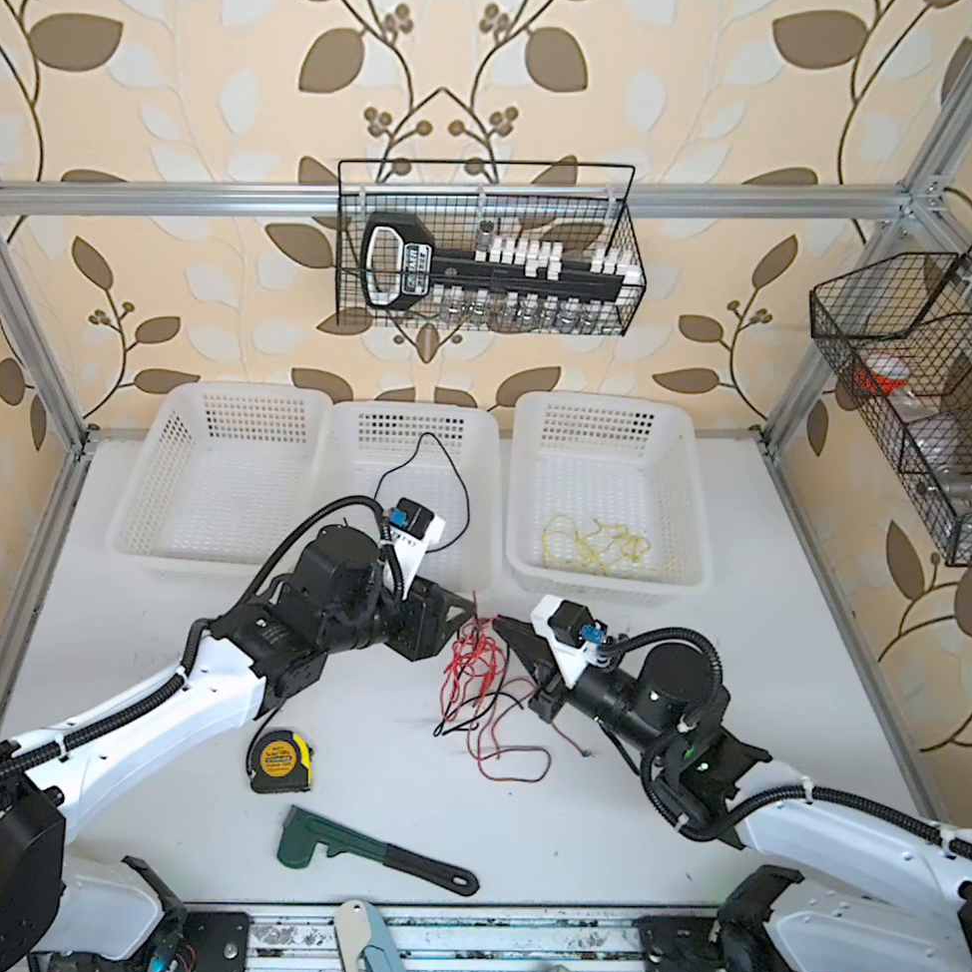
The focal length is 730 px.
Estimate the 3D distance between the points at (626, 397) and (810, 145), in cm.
41.6
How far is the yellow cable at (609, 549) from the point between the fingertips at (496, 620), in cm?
35.9
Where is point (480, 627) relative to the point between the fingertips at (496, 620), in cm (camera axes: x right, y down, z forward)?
-1.7, 0.8, 0.2
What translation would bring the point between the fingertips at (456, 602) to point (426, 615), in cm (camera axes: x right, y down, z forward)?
-3.9, -0.1, -10.4
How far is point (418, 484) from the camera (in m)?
1.153
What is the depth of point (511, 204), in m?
0.914
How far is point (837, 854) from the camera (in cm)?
51.7
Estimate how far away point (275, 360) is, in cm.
115.1
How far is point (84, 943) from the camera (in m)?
0.568
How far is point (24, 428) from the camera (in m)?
1.147
